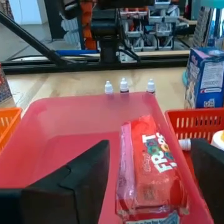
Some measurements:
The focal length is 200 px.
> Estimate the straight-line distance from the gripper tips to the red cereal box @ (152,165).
0.011 m.
